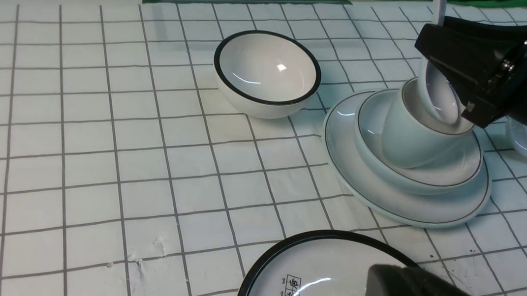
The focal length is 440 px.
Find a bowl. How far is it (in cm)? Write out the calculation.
Position in the image: (267, 70)
Edge pixels: (216, 74), (321, 74)
Size in the image = 321 - 216 = 105 px
Actual size: about 11.1 cm
Distance = focal length * actual size / size in the image = 440 * 11.1 / 105 = 46.5 cm
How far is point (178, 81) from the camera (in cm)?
50.3
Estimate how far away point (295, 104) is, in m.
0.438
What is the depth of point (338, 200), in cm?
44.0
